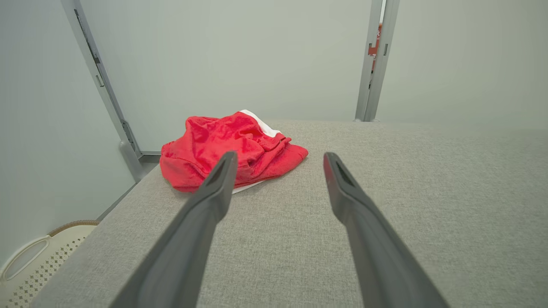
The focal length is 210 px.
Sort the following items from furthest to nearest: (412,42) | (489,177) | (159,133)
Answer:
(159,133), (412,42), (489,177)

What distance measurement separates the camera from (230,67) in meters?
0.736

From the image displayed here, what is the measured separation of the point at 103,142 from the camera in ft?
2.044

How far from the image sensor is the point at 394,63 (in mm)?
672

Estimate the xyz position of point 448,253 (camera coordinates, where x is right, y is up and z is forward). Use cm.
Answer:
(17.0, -10.3, 19.7)

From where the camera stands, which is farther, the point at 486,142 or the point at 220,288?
the point at 486,142

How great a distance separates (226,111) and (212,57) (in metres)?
0.198

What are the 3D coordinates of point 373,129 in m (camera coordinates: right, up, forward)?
(0.202, 0.038, 0.424)

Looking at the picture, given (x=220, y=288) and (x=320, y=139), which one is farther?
(x=320, y=139)

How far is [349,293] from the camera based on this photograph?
17.9 centimetres

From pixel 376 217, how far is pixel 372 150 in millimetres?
310

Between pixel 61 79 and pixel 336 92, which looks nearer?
pixel 61 79

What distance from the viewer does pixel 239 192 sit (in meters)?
0.284

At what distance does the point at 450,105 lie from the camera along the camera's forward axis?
2.340ft

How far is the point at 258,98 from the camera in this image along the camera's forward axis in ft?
2.563

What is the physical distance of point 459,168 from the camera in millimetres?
296

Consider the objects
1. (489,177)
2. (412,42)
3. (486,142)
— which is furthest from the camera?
(412,42)

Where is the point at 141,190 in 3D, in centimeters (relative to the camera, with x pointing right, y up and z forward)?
(-20.9, -6.7, 32.2)

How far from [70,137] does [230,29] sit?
0.557m

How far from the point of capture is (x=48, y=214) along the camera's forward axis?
1.576ft

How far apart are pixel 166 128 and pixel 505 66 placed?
124.7cm

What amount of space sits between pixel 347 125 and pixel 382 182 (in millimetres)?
190

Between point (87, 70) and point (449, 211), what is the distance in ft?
2.788
